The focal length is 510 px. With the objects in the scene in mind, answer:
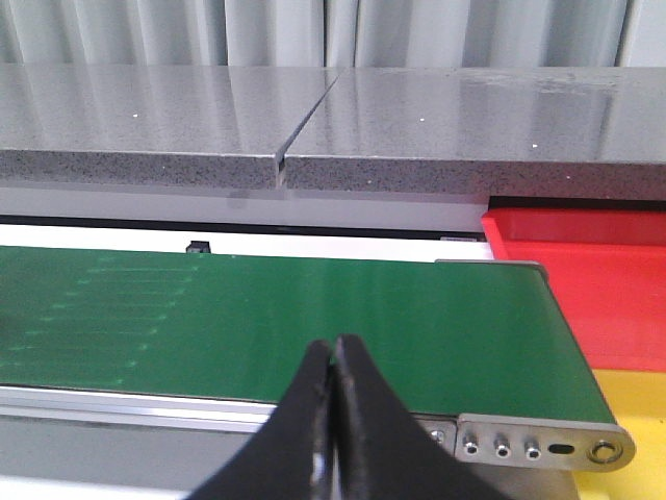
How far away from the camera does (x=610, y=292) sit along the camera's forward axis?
464mm

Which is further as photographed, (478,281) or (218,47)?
(218,47)

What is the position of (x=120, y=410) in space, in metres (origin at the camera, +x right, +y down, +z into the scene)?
(-0.109, 0.090, 0.269)

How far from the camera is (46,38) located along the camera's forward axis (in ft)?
4.155

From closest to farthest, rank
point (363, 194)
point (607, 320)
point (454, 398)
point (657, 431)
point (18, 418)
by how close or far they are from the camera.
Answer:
point (454, 398), point (18, 418), point (657, 431), point (607, 320), point (363, 194)

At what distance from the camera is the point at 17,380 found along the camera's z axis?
0.276 meters

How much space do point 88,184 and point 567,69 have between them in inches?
35.41

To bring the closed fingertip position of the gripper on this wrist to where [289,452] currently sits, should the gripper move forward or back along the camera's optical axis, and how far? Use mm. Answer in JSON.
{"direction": "back", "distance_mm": 45}

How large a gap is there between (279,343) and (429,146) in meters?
0.329

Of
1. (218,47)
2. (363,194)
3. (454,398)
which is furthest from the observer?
(218,47)

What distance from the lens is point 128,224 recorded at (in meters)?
0.606

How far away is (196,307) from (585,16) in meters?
1.080

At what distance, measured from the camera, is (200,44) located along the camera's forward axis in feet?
3.826

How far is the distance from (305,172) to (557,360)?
0.323 m

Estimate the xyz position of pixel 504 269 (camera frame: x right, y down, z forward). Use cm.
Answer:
(12.5, 2.2, 36.7)

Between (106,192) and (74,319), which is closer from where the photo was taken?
(74,319)

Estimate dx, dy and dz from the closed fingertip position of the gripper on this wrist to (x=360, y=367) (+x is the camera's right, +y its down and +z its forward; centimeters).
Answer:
(0.3, -0.7, -1.8)

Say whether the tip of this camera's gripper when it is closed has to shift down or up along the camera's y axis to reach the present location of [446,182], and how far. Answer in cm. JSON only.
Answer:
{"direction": "up", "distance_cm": 8.8}

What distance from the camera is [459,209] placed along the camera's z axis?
54.9 cm

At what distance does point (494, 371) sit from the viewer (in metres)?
0.275

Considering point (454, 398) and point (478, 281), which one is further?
point (478, 281)

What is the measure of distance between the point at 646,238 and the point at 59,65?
1186mm

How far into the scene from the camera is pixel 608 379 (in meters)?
0.329

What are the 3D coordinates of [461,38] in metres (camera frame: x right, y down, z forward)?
(0.284, -0.430, 1.113)

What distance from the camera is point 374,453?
7.1 centimetres

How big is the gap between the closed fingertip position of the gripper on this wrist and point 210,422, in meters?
0.173

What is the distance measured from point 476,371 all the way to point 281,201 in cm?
34.0
